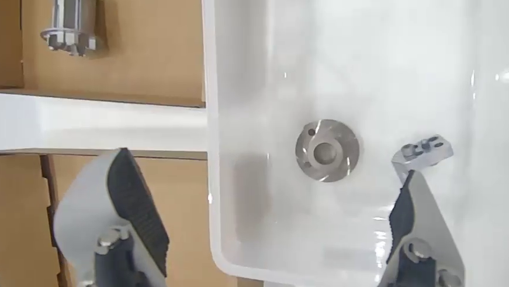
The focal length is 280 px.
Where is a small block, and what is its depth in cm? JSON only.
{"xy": [423, 153], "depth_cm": 21.1}
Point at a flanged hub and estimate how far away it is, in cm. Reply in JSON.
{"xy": [328, 150], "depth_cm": 23.3}
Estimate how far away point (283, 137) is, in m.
0.26
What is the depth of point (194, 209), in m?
0.29
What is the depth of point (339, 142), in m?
0.23
